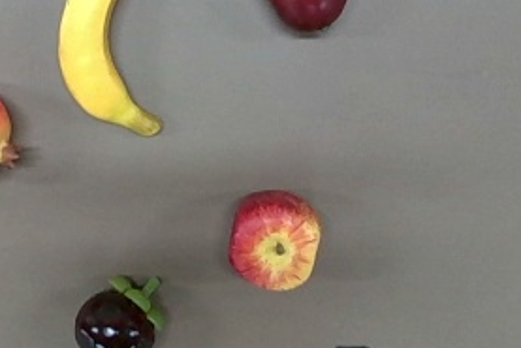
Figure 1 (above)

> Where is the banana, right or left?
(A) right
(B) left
B
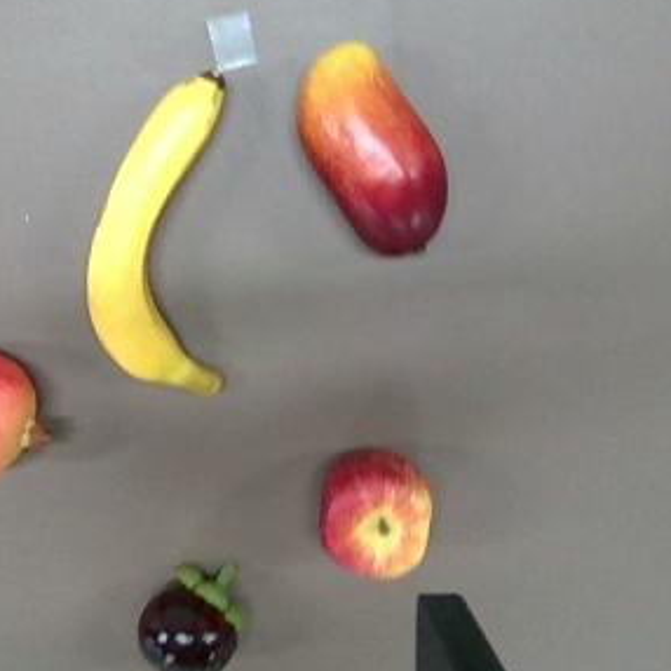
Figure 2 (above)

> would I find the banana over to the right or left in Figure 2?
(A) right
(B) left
B
